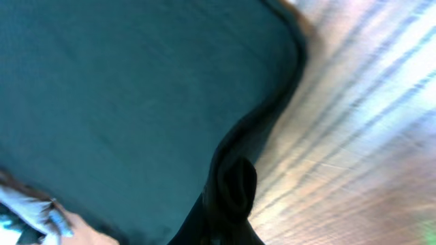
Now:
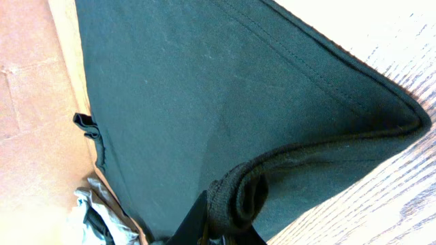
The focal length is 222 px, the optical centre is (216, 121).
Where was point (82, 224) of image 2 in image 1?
out of view
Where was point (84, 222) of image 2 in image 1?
out of view
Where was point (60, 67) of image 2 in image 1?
out of view
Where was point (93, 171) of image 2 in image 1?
out of view
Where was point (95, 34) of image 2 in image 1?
out of view
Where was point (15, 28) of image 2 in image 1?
out of view
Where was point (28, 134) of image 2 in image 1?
out of view
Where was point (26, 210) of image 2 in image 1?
out of view
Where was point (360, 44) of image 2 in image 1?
out of view
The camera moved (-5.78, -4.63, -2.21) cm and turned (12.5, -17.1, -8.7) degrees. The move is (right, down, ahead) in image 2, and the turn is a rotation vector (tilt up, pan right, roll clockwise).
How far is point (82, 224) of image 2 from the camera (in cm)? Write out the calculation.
Match in image 1: out of view, so can't triangulate
Depth by eye ≈ 66.4 cm
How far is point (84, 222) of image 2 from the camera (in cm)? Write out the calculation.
Match in image 1: out of view, so can't triangulate
Depth by eye ≈ 66.7 cm
